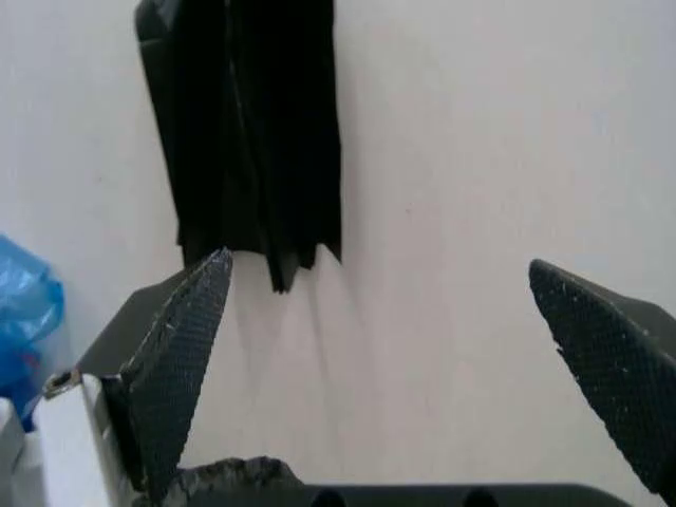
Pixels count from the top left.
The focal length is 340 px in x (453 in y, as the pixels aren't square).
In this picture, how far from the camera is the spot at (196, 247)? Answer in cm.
53.2 centimeters.
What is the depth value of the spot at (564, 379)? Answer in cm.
51.8 centimeters.
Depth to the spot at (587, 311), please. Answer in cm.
9.4 centimeters.
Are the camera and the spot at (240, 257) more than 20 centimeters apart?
Yes.
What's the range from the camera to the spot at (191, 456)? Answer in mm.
677 millimeters.
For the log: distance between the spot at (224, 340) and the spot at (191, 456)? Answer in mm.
222 millimeters.
